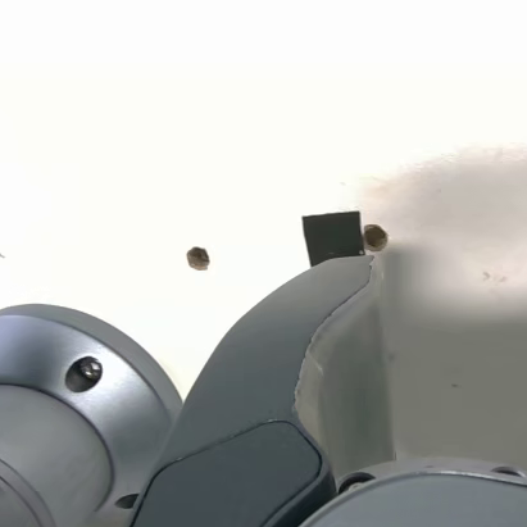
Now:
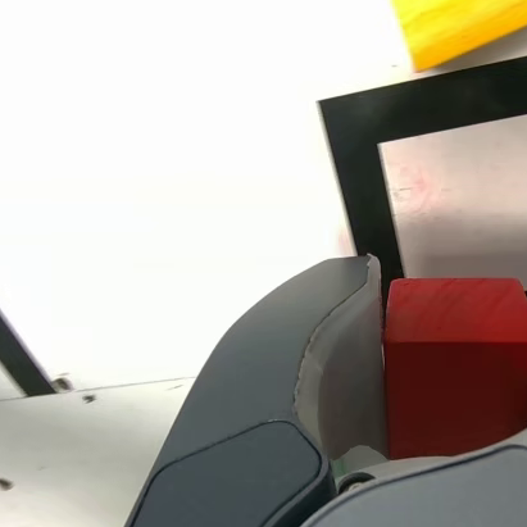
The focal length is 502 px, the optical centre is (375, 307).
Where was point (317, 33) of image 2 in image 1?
out of view
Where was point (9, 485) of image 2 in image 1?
out of view
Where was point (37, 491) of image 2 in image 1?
out of view
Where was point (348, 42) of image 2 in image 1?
out of view
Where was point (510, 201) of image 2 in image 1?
out of view
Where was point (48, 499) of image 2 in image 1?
out of view
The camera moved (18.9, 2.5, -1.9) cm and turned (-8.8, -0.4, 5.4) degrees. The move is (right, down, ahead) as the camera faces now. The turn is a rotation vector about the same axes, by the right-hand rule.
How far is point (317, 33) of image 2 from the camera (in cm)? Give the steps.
Same point in image 1: out of view, so can't triangulate
Estimated depth ≈ 16.2 cm
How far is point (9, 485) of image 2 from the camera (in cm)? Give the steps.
Same point in image 1: out of view, so can't triangulate
Estimated depth ≈ 30.0 cm
